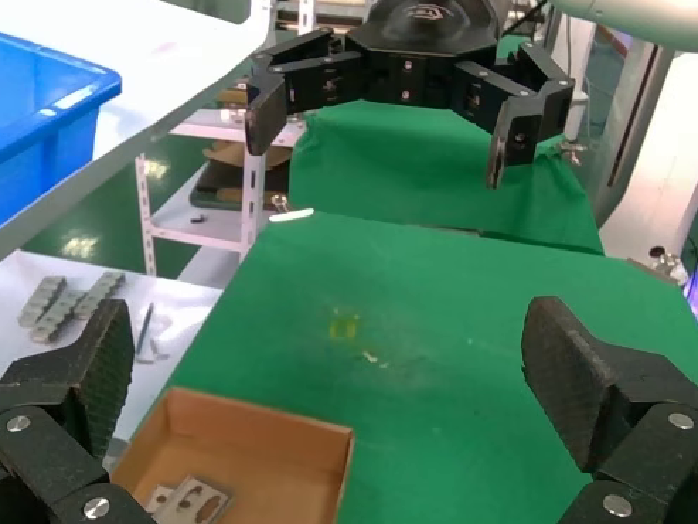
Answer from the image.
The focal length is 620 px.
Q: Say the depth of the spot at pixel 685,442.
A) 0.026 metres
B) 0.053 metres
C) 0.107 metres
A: C
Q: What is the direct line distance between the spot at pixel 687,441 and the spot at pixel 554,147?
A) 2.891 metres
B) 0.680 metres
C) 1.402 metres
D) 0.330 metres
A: C
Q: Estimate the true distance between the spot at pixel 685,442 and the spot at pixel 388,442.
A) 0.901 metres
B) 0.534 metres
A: B
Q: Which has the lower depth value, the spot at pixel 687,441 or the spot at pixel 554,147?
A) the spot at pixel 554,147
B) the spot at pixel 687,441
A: B
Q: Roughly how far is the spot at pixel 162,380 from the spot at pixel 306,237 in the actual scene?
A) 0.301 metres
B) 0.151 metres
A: A
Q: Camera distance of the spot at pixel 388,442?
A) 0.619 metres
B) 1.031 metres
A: A
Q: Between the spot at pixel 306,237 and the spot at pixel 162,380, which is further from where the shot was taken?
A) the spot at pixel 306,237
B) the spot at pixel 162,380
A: A
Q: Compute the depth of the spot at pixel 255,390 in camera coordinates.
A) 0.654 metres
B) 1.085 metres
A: A
